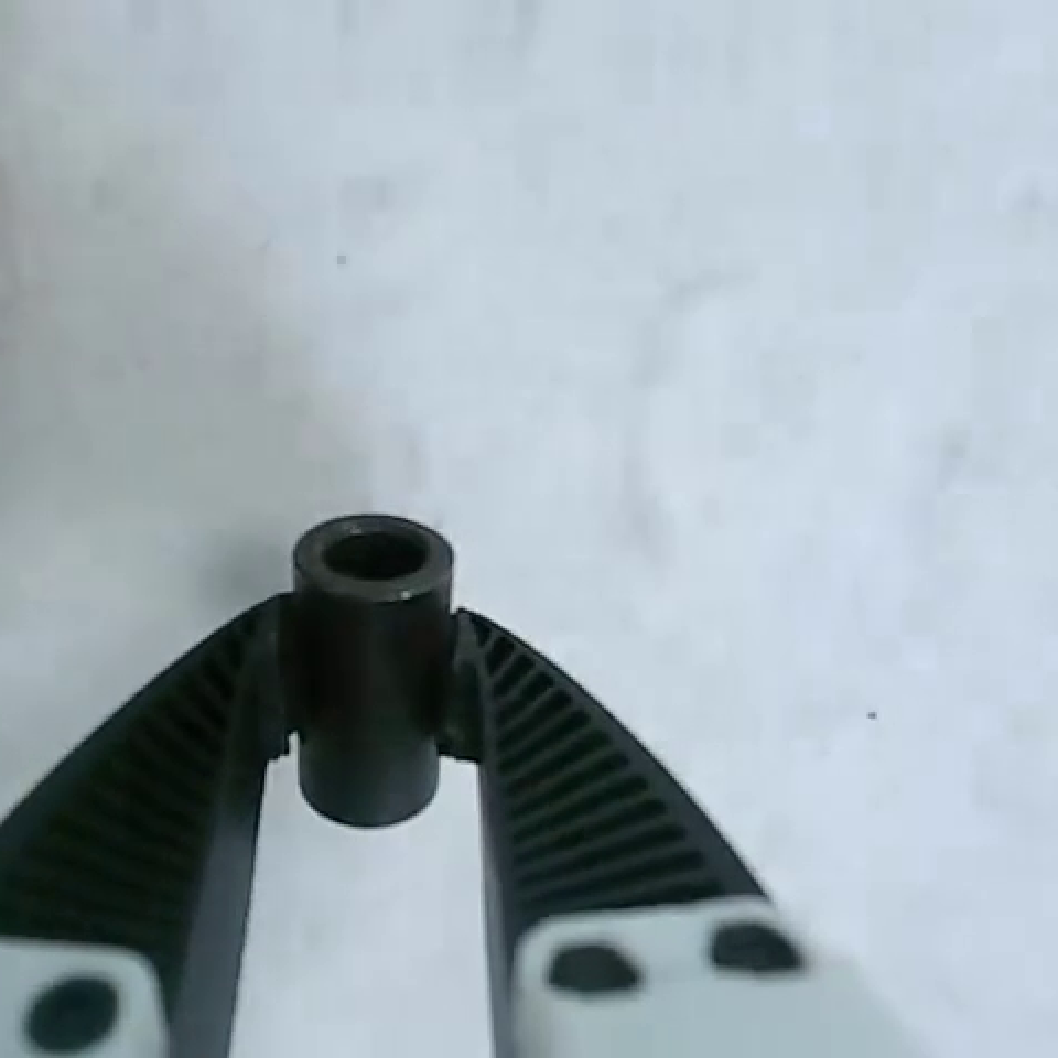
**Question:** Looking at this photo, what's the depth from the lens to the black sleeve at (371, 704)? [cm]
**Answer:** 12.1 centimeters

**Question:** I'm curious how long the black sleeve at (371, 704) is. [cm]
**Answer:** 4.0 centimeters

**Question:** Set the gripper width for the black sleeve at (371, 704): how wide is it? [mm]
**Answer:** 21 millimeters

